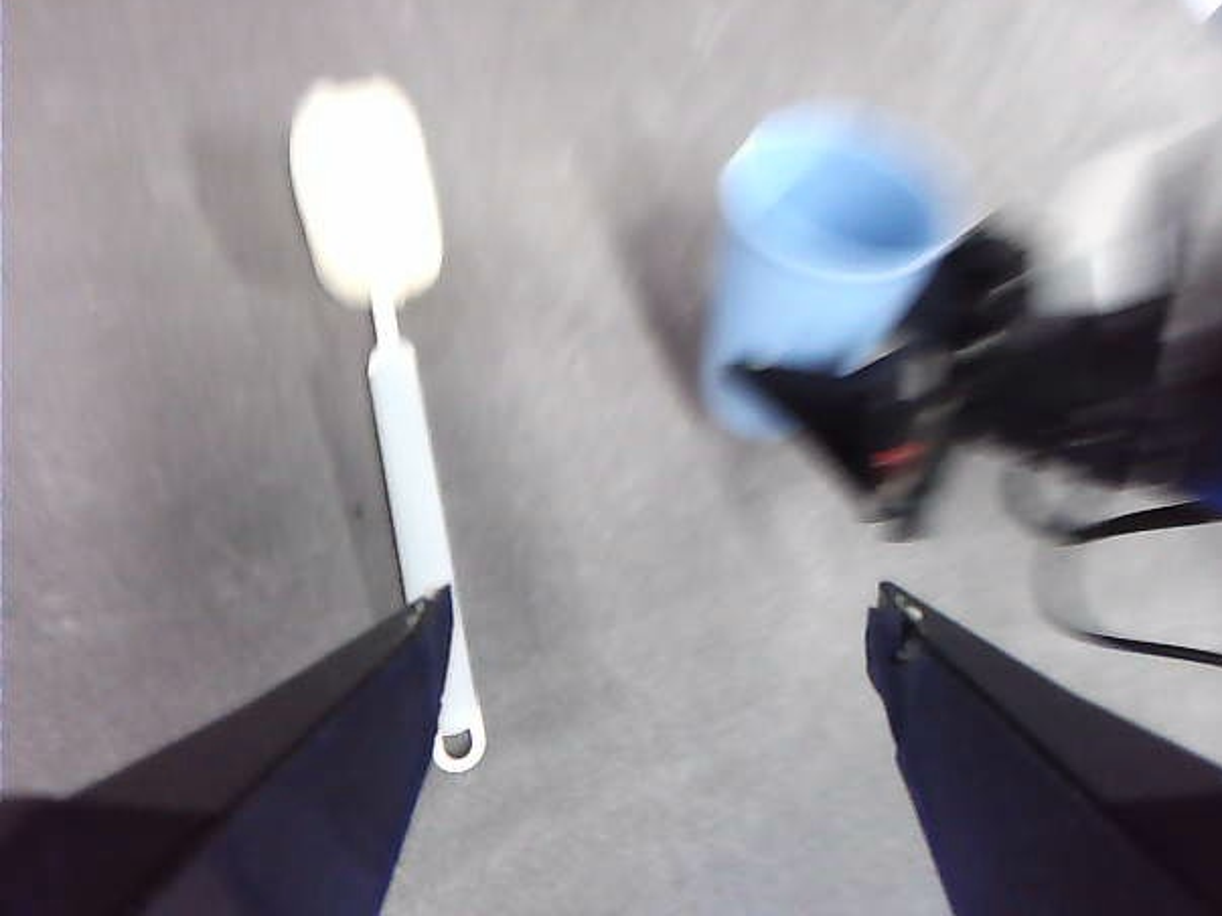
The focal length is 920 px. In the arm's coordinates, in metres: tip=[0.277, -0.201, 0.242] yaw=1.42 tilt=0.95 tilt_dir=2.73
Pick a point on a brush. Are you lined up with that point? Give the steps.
Brush: at (408, 471)
Spot straight below the gripper: (438, 842)
Offset right in the picture ≈ -0.032 m
Offset up in the picture ≈ 0.128 m
Picture right, in the arm's axes = (cos(yaw), sin(yaw)) = (cos(1.42), sin(1.42)) = (0.150, 0.989)
Picture up, in the arm's axes = (-sin(yaw), cos(yaw)) = (-0.989, 0.150)
Move = offset right × picture right + offset up × picture up = -0.032 × (0.150, 0.989) + 0.128 × (-0.989, 0.150) = (-0.131, -0.012) m
Goal = tip + move = (0.277, -0.201) + (-0.131, -0.012) = (0.146, -0.213) m
Distance to move = √((-0.131)² + (-0.012)²) = 0.132 m
Lined up (within 0.02 m)? 0.132 ≥ 0.02, so no
